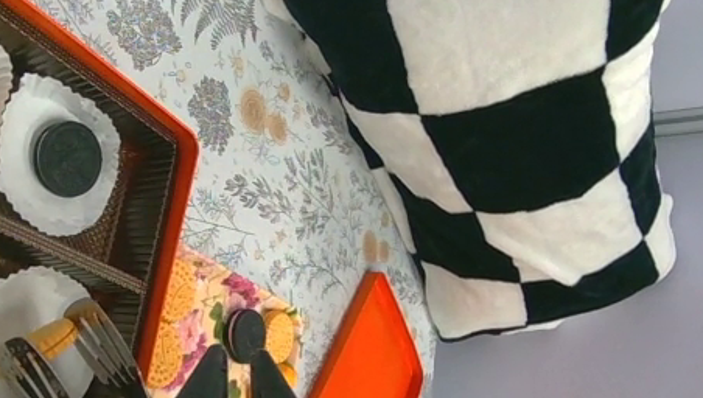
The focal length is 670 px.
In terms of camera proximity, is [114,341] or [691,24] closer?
[114,341]

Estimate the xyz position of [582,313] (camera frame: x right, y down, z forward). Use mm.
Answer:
(292, 149, 898)

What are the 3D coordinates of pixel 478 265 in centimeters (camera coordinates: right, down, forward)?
(14.6, 8.0, 81.9)

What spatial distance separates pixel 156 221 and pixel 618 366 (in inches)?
28.74

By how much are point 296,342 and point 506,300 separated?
1.136 ft

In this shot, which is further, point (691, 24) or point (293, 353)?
point (691, 24)

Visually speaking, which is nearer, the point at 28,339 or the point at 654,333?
the point at 28,339

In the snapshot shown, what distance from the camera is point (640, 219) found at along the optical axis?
0.797 m

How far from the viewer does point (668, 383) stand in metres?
0.898

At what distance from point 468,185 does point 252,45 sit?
0.258 metres

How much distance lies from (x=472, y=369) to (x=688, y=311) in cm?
28.9

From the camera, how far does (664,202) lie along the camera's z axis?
2.874 feet

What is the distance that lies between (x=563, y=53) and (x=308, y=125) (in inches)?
9.45

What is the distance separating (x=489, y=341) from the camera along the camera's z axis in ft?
3.332

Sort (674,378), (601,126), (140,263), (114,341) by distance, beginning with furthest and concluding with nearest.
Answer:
(674,378), (601,126), (140,263), (114,341)

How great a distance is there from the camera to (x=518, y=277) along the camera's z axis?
81.8 cm

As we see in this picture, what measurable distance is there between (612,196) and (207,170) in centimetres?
43.0

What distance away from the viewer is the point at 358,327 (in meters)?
0.746

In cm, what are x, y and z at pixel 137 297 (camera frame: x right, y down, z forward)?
(-13.3, 6.1, 39.8)

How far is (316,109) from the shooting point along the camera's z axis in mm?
702

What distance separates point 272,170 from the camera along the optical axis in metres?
0.623

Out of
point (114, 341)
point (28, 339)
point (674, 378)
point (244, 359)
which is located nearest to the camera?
point (28, 339)

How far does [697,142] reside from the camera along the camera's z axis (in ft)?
3.279
